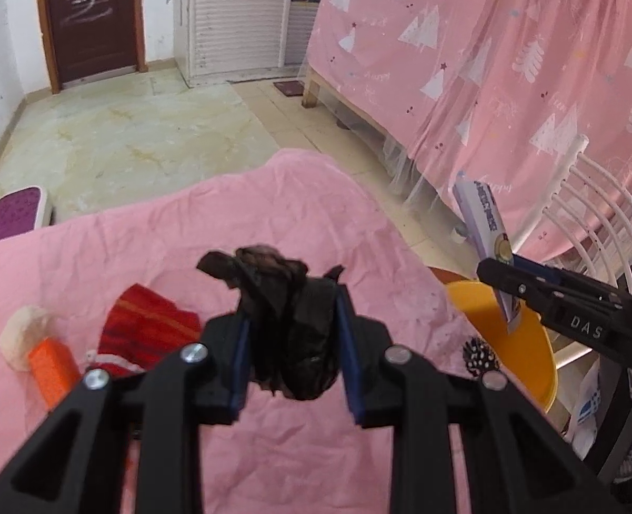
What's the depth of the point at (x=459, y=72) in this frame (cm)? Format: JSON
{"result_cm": 109.0}
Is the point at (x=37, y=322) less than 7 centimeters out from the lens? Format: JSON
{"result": false}
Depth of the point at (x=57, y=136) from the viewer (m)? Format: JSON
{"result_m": 1.476}
